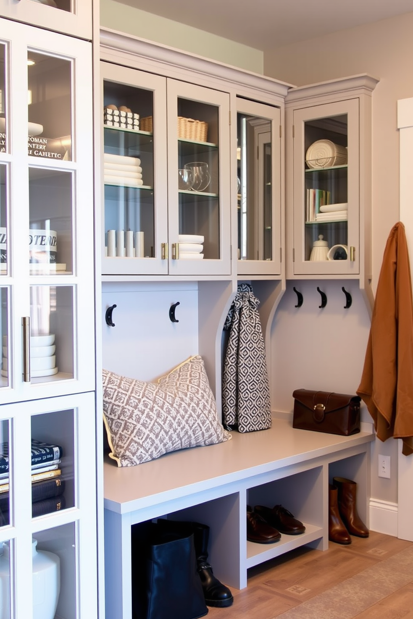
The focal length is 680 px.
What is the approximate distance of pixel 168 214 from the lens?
119 inches

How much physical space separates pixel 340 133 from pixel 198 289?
1080mm

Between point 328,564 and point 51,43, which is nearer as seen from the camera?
point 51,43

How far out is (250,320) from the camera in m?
3.57

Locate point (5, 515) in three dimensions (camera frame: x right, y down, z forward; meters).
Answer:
(-0.60, 0.62, 2.05)

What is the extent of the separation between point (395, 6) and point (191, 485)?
2425 mm

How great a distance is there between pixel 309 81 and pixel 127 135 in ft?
4.38

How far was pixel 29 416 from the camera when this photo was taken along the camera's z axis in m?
2.09

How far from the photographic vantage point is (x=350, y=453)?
348cm

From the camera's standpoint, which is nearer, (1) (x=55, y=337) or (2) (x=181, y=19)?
(1) (x=55, y=337)

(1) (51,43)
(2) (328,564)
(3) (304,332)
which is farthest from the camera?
(3) (304,332)

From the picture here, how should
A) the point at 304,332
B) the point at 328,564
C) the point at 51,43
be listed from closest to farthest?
the point at 51,43 → the point at 328,564 → the point at 304,332

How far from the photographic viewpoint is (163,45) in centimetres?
292

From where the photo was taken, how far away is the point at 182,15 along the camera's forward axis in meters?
3.37

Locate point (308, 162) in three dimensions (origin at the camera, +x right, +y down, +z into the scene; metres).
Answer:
(0.54, -0.77, 3.58)

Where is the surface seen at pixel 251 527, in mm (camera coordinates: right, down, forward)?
(208, 1003, 3142)

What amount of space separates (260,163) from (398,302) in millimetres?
986

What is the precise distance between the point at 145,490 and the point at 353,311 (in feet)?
5.33

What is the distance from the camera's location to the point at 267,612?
268 centimetres

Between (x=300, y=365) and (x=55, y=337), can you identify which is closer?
(x=55, y=337)

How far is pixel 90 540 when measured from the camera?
88.4 inches

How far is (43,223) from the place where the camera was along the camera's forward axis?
2125 millimetres

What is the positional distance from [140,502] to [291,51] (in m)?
2.66
